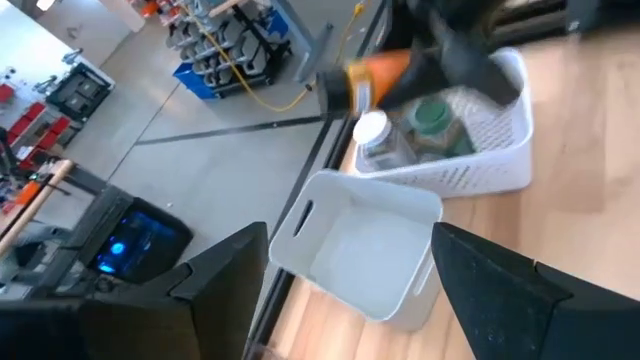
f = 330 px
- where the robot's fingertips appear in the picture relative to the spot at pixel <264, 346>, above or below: Above
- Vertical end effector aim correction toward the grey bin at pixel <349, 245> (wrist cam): Down
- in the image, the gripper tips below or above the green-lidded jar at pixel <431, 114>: Below
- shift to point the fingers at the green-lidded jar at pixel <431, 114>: Right: 105 millimetres, then up: 6 millimetres
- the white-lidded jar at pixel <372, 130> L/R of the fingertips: Right
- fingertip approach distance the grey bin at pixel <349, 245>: 293 millimetres
